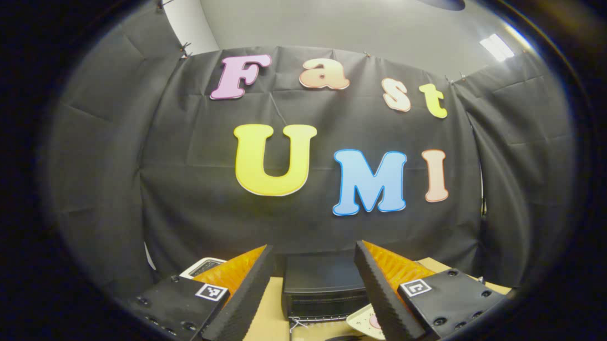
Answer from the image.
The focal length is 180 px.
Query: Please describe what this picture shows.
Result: A wide-angle view shows a gripper with orange and black fingers in front of a dark box-like object on a tan surface, with colourful letters reading "Fast UMI" on a black curtain behind.
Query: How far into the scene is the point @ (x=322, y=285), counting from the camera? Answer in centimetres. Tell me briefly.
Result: The point @ (x=322, y=285) is at a depth of 38.3cm.
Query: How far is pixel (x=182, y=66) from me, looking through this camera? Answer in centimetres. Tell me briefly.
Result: The camera depth at pixel (x=182, y=66) is 73.8cm.
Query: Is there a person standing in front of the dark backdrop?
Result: No, there is not.
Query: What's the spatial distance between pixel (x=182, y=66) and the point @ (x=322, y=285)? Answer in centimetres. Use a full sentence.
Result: Measured point to point, pixel (x=182, y=66) and the point @ (x=322, y=285) are 141.7cm apart.
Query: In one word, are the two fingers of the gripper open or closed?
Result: Open
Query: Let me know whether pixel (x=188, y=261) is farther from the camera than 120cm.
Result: No.
